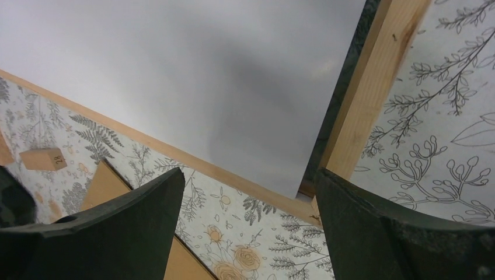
remaining gripper advance to the small wooden block located at (45, 158), in cm? Answer in a sentence.
The approach-axis offset between the TCP and the small wooden block located at (45, 158) is 10.3 centimetres.
Measure the sideways offset of the small wooden block located at (45, 158) from the jaws. Report lengths in cm. Answer in a sentence.
Compared with the fingertips, the small wooden block located at (45, 158) sits off to the side by 25.5 centimetres left.
